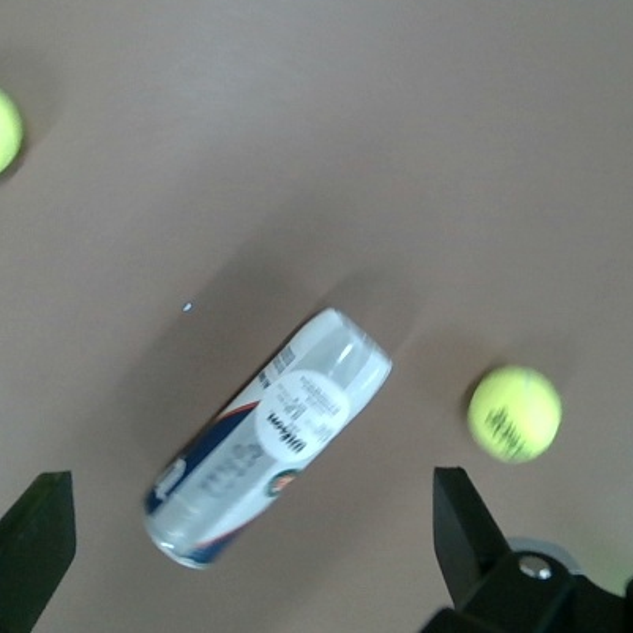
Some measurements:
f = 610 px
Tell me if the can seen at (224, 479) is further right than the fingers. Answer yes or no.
no
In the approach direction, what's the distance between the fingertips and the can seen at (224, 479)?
about 10.4 in
